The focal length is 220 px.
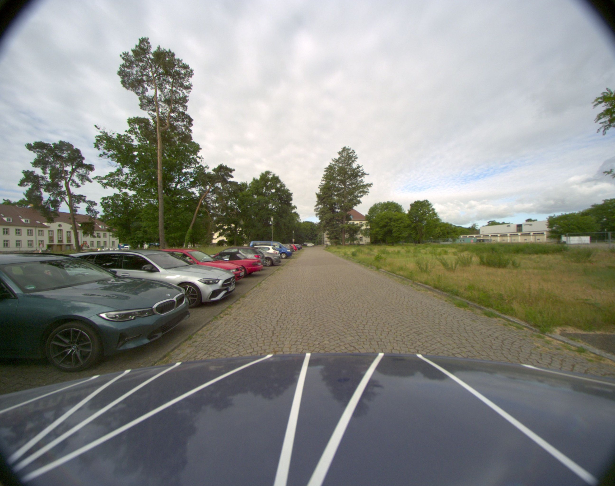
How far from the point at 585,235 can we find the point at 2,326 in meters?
117

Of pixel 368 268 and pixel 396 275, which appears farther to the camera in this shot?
pixel 368 268

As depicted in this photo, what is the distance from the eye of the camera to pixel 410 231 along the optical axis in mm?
52294

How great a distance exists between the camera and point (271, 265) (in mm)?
15503

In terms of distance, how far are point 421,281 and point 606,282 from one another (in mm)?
5206

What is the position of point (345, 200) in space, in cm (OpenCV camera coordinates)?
(1079, -1329, 6387)

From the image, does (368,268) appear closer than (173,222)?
Yes

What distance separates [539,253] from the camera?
1567 centimetres

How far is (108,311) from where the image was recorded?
295cm

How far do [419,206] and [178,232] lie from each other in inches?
2146

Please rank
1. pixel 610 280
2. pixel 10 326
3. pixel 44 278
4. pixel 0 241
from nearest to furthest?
pixel 10 326, pixel 44 278, pixel 610 280, pixel 0 241

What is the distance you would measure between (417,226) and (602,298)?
51506mm

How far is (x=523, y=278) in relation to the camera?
8.15 meters

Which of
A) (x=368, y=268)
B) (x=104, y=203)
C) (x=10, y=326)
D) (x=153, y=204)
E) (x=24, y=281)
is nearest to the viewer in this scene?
(x=10, y=326)

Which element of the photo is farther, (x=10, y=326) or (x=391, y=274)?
(x=391, y=274)

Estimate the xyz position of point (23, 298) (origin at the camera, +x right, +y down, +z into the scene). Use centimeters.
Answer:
(-399, 75, 302)

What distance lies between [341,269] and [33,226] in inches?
4527

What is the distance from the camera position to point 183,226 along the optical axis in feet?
152

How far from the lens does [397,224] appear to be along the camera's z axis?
206ft

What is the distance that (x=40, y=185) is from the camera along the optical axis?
37920 millimetres

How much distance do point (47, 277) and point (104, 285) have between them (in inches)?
38.6

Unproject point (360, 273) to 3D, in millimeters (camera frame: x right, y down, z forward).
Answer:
(2710, 1455, 11410)

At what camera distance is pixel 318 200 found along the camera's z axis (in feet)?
233
